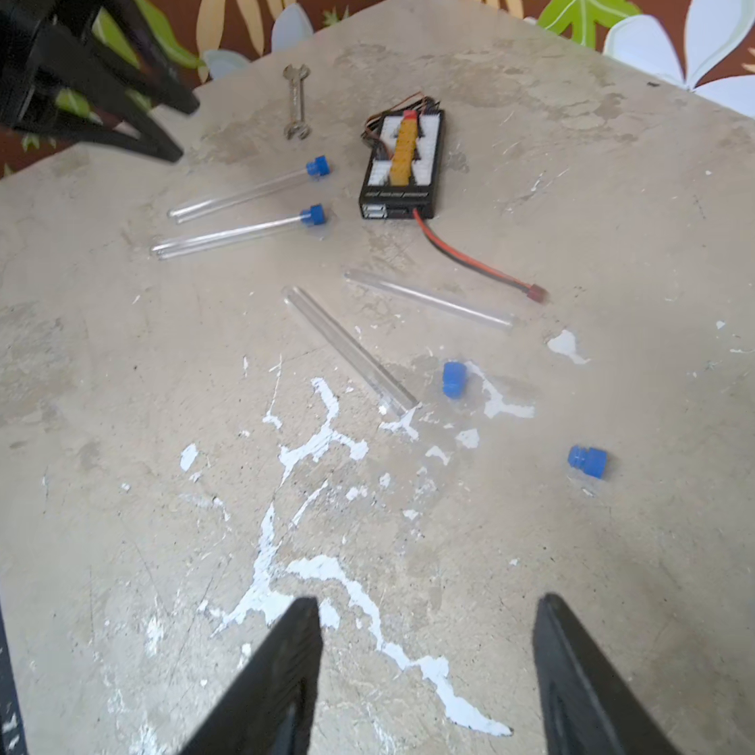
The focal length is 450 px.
(1) move needed by the fingertips to reach the board at (401, 171), gripper frame
(in centimeters) Format: JSON Count right and down and forward as positive.
Solution: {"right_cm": -2.4, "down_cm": -4.9, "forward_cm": 38.1}
